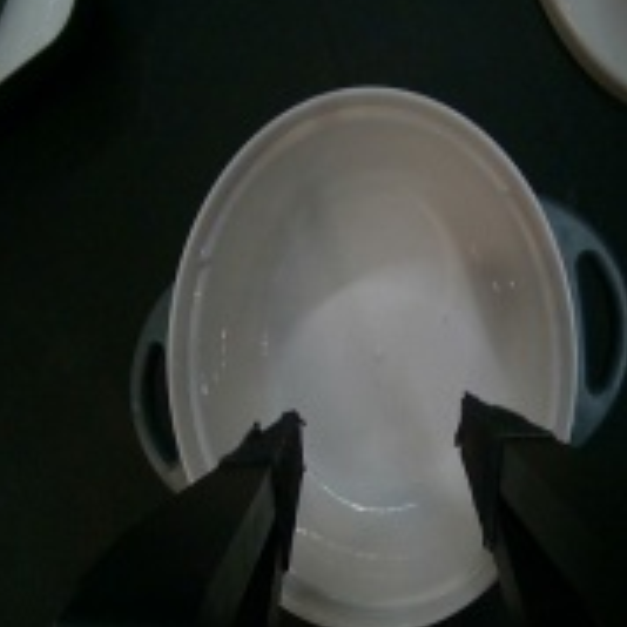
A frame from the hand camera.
> Between point [33, 375] and the white two-handled dish at [378, 339], what's the distance? Measure in inches. Just the number.
5.5
> So how far away from us is point [93, 315] in this picture? Measure in inches. Just the number.
8.8
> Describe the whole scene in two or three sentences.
A round white pot or dish with two blue-grey handles sits on a very dark surface, and its glossy interior looks empty. Two dark gripper fingers reach in from the bottom of the view, over the near part of the dish. Parts of other pale objects show in the top left and top right corners.
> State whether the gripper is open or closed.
Open
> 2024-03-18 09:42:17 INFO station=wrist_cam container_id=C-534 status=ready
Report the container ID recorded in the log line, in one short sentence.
The container ID is C-534.
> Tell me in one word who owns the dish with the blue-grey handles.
Unknown
